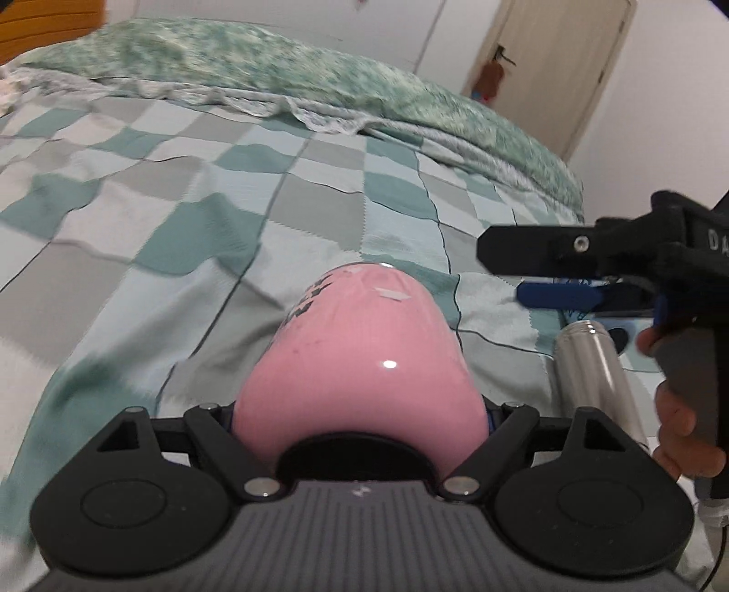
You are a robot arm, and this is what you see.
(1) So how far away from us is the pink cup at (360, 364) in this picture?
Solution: Roughly 8.2 centimeters.
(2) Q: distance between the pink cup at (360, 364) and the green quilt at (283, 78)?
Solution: Roughly 77.4 centimeters.
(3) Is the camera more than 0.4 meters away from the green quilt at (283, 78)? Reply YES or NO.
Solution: YES.
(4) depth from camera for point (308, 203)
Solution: Roughly 33.6 centimeters.
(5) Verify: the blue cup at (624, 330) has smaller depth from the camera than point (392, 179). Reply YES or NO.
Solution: YES.
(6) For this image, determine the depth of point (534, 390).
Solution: Roughly 24.4 centimeters.
